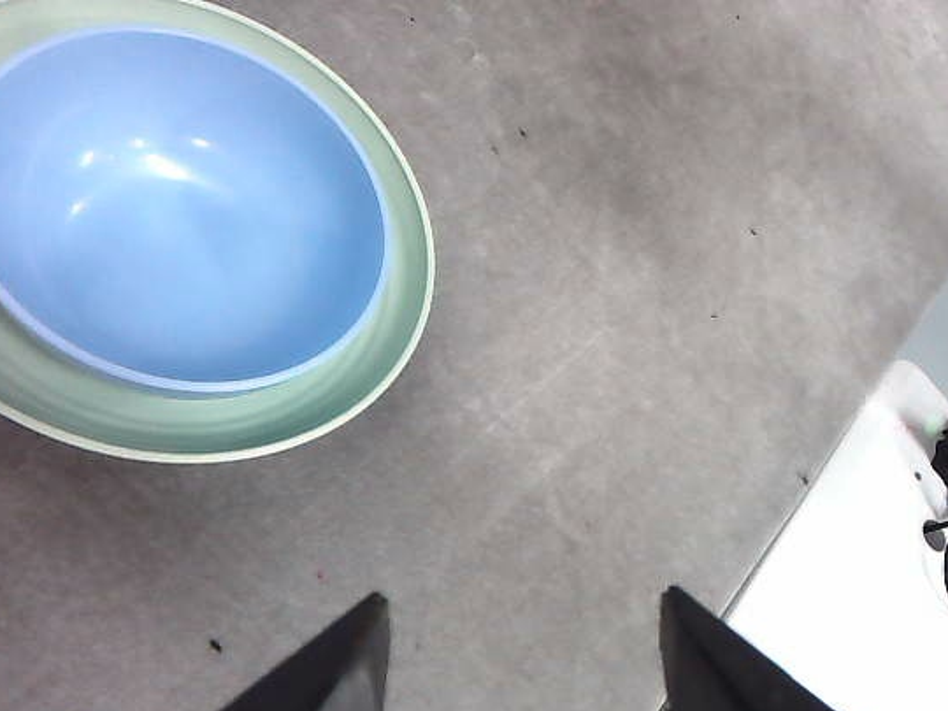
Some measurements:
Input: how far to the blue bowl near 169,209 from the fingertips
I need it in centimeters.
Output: 25.8 centimeters away.
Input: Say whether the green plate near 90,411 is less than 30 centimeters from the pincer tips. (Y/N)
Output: Y
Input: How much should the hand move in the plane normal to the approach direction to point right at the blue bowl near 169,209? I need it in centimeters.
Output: Shift 13.9 centimeters to the left and 4.0 centimeters up.
